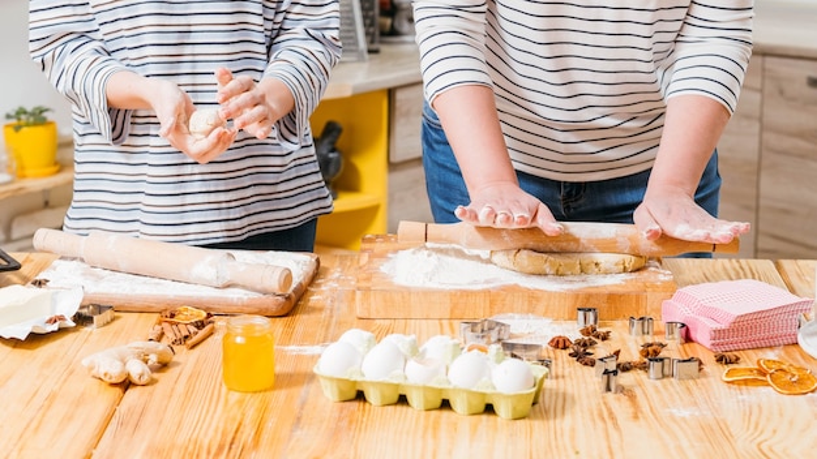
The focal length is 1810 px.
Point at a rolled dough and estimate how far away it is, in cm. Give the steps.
Location: (567, 262)
Edge pixels: (491, 260), (645, 264)
Span in the image = sqrt((645 - 491)**2 + (264 - 260)**2) = 154 px
Real span ~ 18.9 cm
Distance from the camera = focal length * real span / span in the image = 1810 * 18.9 / 154 = 222.1 cm
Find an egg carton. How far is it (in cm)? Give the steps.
Location: (436, 395)
Edge pixels: (321, 387), (538, 400)
Span in the image = sqrt((538 - 321)**2 + (400 - 387)**2) = 217 px
Real span ~ 22.8 cm
Distance from the camera = focal length * real span / span in the image = 1810 * 22.8 / 217 = 190.2 cm
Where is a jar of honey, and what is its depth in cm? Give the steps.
Location: (248, 354)
Edge pixels: (248, 316), (248, 391)
Span in the image = 391 - 316 = 75 px
Real span ~ 8.2 cm
Distance from the camera = focal length * real span / span in the image = 1810 * 8.2 / 75 = 197.9 cm
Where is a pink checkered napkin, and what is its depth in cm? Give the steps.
Location: (738, 314)
Edge pixels: (662, 310), (809, 309)
Span in the image = sqrt((809 - 662)**2 + (310 - 309)**2) = 147 px
Real span ~ 17.1 cm
Distance from the camera = focal length * real span / span in the image = 1810 * 17.1 / 147 = 210.6 cm
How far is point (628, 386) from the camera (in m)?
1.973
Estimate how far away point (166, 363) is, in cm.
203.7
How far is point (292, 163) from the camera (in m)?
2.462
